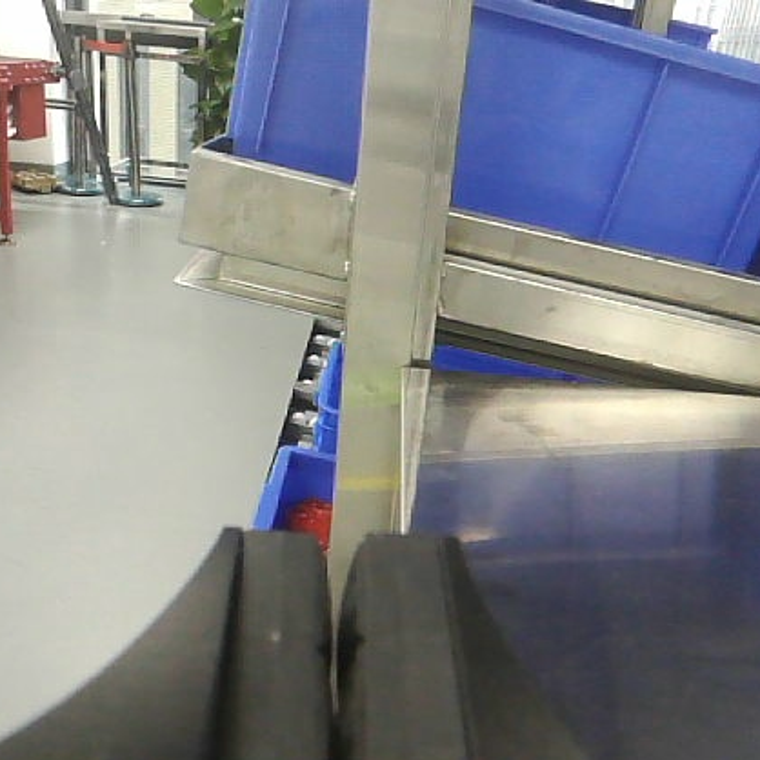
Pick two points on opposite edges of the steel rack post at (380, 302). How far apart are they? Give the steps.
Physical size: about 6.2 cm
Edge pixels: (348, 299), (436, 309)
Size in pixels = sqrt((436 - 348)^2 + (309 - 299)^2) = 89 px
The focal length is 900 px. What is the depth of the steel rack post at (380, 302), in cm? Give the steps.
Distance from the camera = focal length * physical size / size in pixels = 900 * 6.2 / 89 = 62.7 cm
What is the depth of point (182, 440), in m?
1.961
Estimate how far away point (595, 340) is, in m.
0.641
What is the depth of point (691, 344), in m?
0.641
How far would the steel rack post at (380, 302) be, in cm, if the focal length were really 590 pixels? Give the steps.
Distance from the camera = focal length * physical size / size in pixels = 590 * 6.2 / 89 = 41.1 cm
